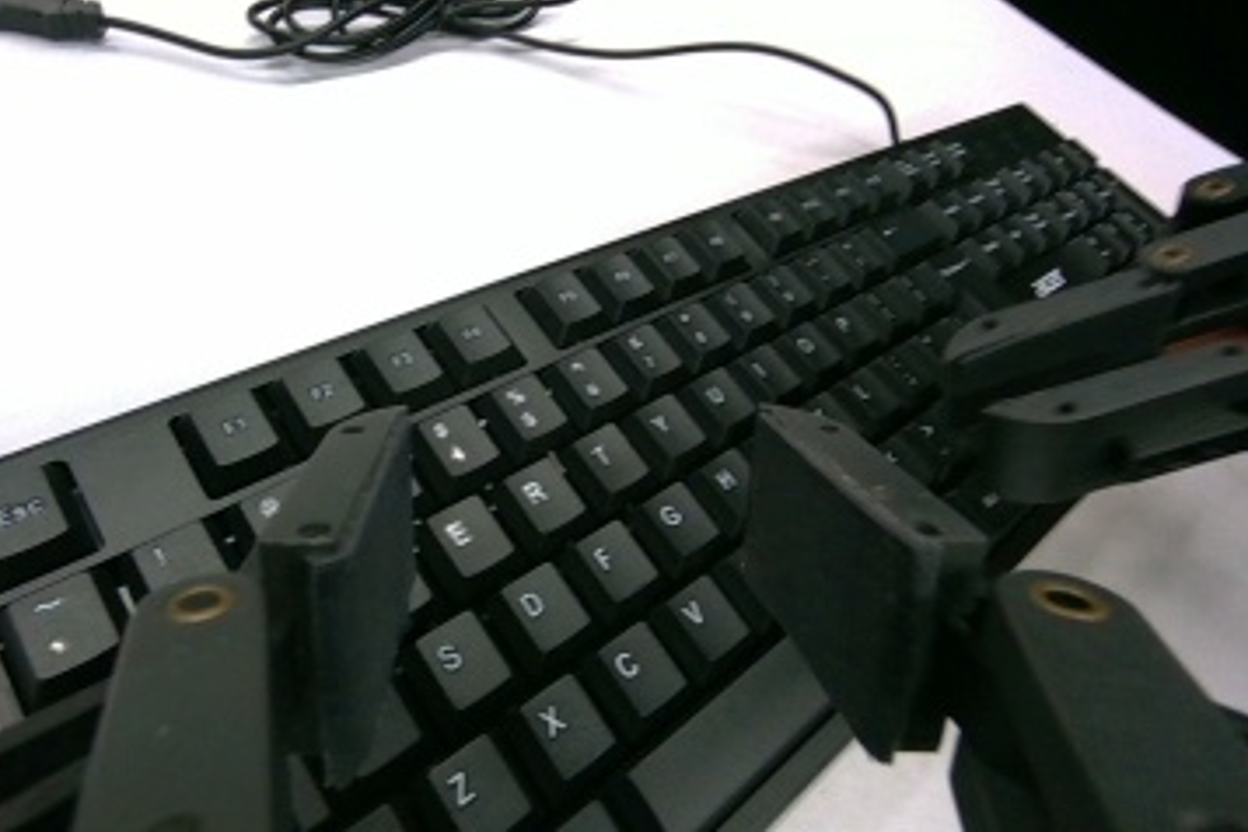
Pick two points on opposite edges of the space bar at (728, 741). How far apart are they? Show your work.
Real size ~ 1.5 cm
Endpoints: (701, 710), (758, 776)
Apparent size = sqrt((758 - 701)**2 + (776 - 710)**2) = 87 px
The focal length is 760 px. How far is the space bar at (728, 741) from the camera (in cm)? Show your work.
Distance = focal length * real size / apparent size = 760 * 1.5 / 87 = 13.1 cm
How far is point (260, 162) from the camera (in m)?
0.220
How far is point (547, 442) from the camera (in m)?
0.166
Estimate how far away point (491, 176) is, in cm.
24.5
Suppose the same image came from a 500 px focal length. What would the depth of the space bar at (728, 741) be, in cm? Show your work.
Distance = focal length * real size / apparent size = 500 * 1.5 / 87 = 8.6 cm
